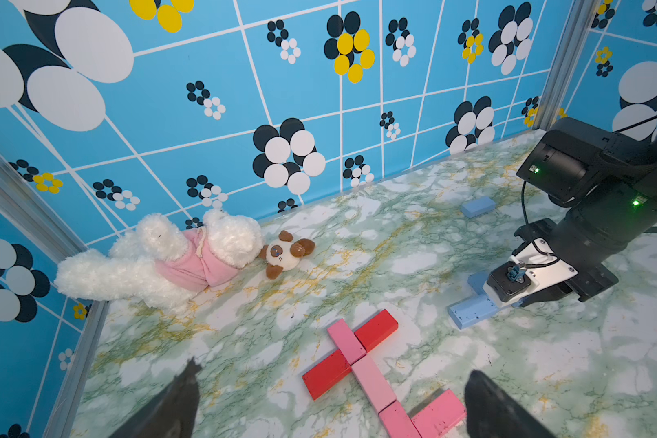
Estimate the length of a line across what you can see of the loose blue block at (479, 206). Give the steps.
Physical span: about 6.8 cm
Endpoints: (461, 212), (494, 202)
Span in pixels = sqrt((494 - 461)^2 + (212 - 202)^2) = 34 px
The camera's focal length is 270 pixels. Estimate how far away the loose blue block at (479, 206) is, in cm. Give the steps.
Depth = focal length * physical span / span in pixels = 270 * 6.8 / 34 = 54.0 cm
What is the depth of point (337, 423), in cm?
33.6
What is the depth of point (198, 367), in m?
0.409
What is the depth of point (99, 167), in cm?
49.6
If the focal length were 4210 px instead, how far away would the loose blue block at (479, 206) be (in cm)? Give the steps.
Depth = focal length * physical span / span in pixels = 4210 * 6.8 / 34 = 842.0 cm
